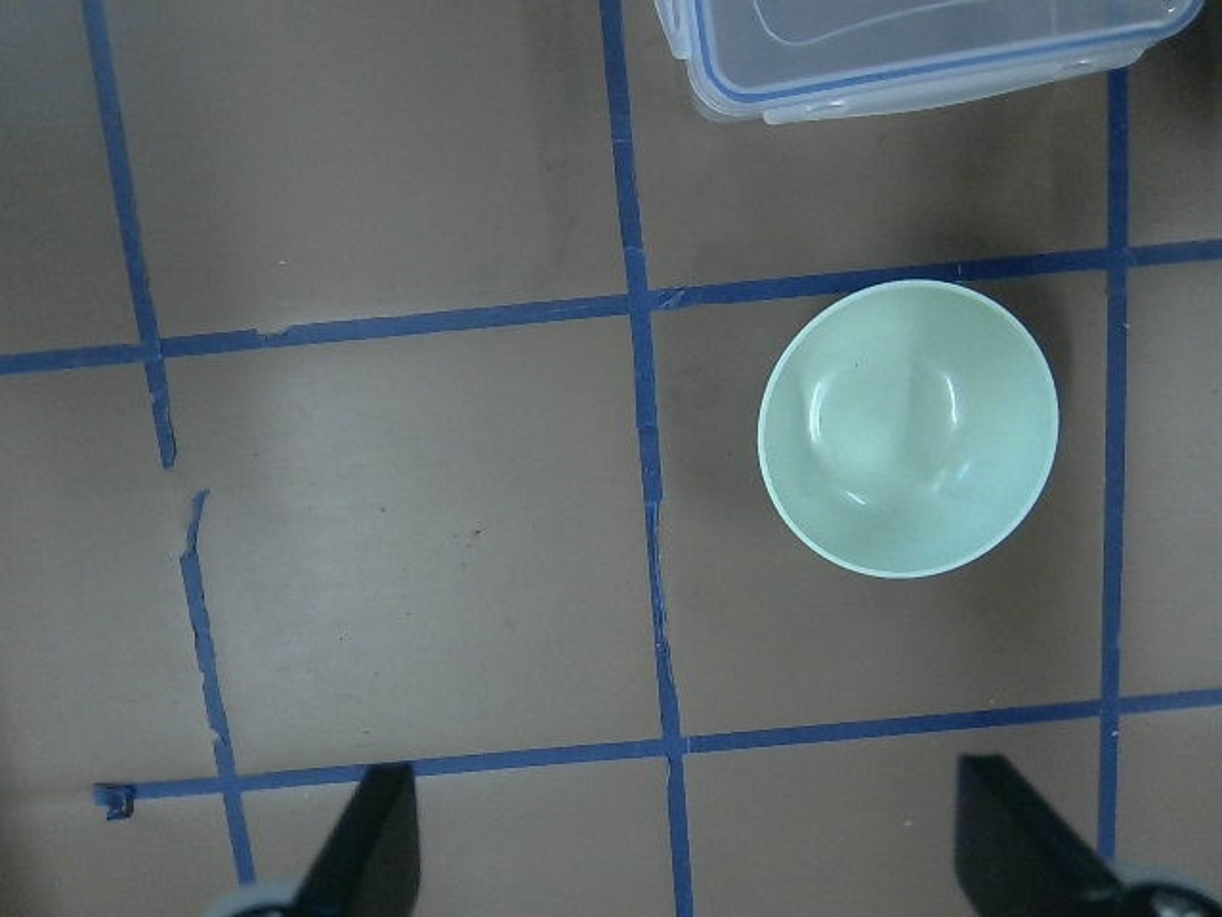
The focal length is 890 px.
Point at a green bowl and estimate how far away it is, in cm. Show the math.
Location: (909, 405)
Edges: (907, 281), (907, 575)
Size in the image = 575 − 281 = 294 px
Actual size ≈ 13.6 cm
Depth = focal length × actual size / size in the image = 890 × 13.6 / 294 = 41.2 cm
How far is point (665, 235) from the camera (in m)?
0.436
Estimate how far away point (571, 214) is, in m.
0.434
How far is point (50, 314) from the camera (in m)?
0.442
